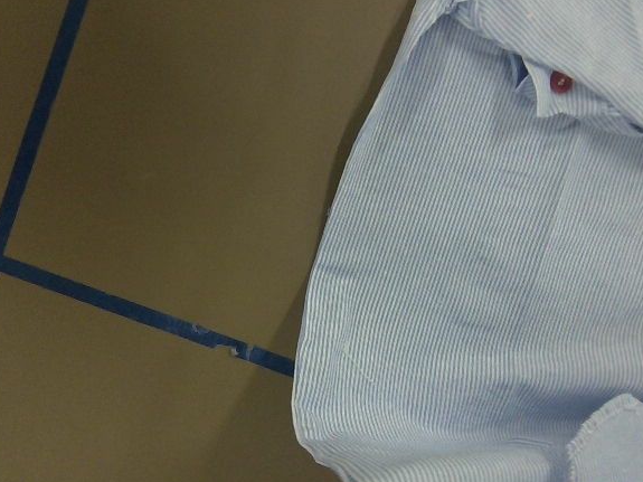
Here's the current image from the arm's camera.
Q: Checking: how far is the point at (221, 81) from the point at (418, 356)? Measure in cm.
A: Around 19.3 cm
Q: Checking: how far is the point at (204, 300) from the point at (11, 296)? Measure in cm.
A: Around 10.6 cm
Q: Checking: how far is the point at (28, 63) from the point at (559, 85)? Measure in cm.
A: Around 29.8 cm
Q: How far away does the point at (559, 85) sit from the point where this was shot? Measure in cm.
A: Around 29.6 cm
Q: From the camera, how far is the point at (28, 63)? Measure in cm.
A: Around 28.8 cm
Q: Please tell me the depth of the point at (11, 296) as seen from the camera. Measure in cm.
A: Around 29.1 cm
